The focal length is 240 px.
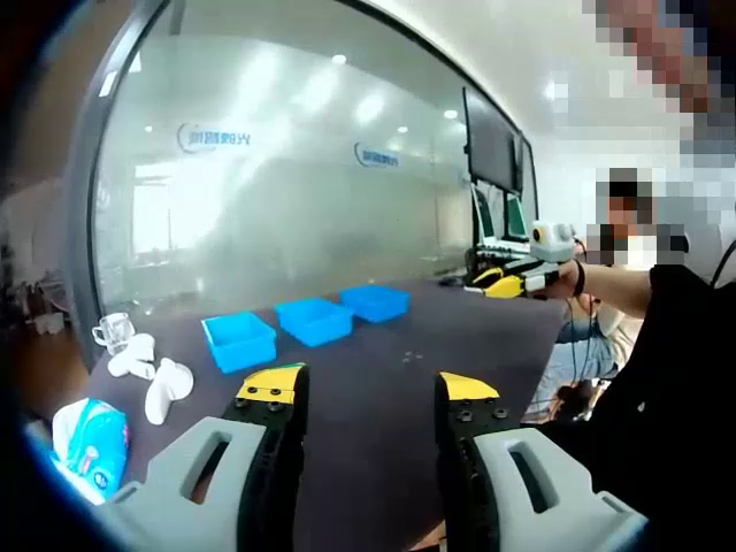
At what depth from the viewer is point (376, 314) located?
22.21 inches

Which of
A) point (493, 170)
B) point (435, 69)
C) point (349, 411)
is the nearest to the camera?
point (349, 411)

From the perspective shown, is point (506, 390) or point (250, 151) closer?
point (506, 390)

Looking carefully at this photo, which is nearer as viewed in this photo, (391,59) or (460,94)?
(391,59)

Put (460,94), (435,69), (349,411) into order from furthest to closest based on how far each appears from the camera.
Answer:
(460,94) → (435,69) → (349,411)

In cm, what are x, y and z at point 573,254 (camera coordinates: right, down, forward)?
(32.1, -1.9, 30.0)

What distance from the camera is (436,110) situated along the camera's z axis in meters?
1.186

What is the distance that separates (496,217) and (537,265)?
51.21 inches

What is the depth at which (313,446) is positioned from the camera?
0.654 ft

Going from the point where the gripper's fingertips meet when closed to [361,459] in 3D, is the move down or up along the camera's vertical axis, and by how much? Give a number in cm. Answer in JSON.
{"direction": "down", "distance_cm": 14.0}

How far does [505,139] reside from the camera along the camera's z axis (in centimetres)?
95.7

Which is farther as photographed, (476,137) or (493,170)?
(493,170)

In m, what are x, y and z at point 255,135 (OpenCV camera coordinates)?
(-0.366, -0.402, 0.606)

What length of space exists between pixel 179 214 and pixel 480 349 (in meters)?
0.787

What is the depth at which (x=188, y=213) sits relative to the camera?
0.512 metres

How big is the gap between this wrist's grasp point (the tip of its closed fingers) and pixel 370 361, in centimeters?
28.7

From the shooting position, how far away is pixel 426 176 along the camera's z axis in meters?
1.157

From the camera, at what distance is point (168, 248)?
1.586 feet

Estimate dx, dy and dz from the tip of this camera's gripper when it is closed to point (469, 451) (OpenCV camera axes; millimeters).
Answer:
(30, 4, -72)

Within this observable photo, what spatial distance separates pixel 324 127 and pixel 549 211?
9.822 feet

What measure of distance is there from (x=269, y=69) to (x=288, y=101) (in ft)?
0.512

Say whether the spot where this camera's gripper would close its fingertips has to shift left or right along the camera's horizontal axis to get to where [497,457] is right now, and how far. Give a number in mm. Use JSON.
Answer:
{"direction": "right", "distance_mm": 37}

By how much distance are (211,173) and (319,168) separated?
0.366 m

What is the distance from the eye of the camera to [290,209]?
72.6cm

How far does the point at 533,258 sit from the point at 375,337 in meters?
0.341

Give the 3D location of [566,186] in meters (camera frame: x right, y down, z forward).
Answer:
(2.396, -0.996, 2.247)

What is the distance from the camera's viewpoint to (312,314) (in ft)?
1.913
